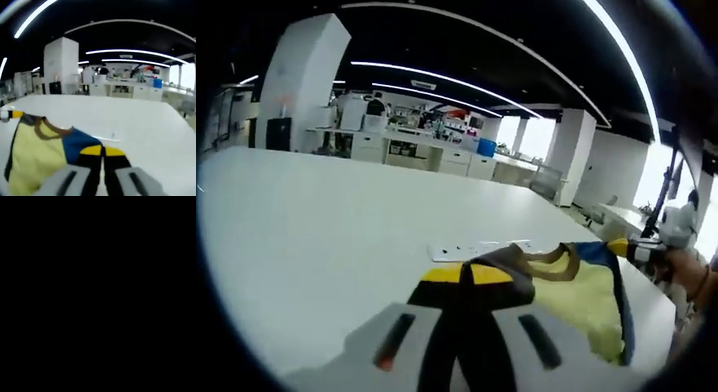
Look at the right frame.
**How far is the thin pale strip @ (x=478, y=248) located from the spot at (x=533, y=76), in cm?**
397.6 centimetres or so.

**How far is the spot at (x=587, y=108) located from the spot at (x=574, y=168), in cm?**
166.3 centimetres or so.

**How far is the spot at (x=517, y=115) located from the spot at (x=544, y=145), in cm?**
150.1 centimetres or so.

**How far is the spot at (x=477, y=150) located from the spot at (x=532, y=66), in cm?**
210.3 centimetres or so.

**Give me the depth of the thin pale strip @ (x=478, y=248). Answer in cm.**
Somewhere near 37.5 centimetres.

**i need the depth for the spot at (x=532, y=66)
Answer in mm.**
I'd say 2489 millimetres.

